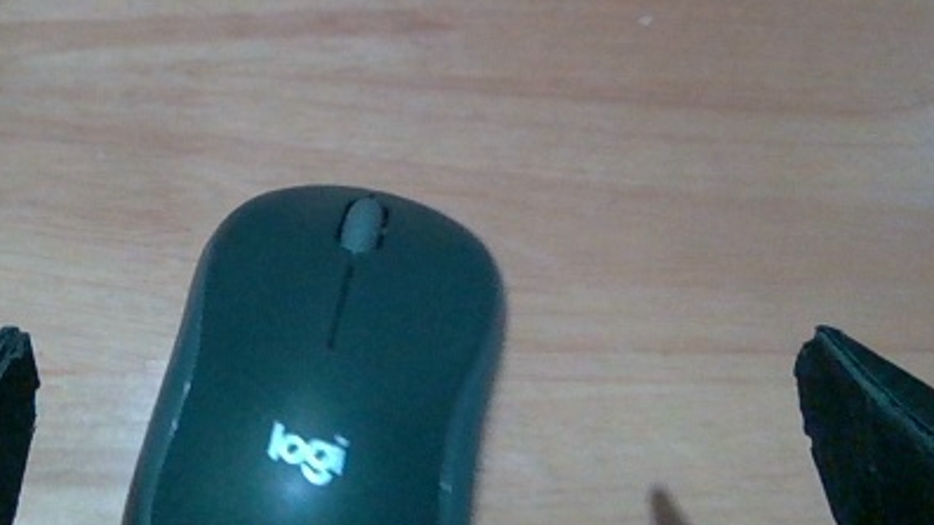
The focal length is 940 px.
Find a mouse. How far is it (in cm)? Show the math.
Pixel: (321, 391)
Opposite edges: (148, 426), (476, 475)
Apparent size = sqrt((476 - 148)^2 + (475 - 426)^2) = 332 px
True size: about 5.3 cm
Distance from the camera = focal length * true size / apparent size = 940 * 5.3 / 332 = 15.0 cm
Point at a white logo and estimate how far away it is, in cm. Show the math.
Pixel: (307, 450)
Opposite edges: (269, 447), (342, 466)
Apparent size = sqrt((342 - 269)^2 + (466 - 447)^2) = 75 px
True size: about 1.1 cm
Distance from the camera = focal length * true size / apparent size = 940 * 1.1 / 75 = 13.8 cm
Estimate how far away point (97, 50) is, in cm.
23.5
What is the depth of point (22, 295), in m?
0.19
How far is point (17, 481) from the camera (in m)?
0.10
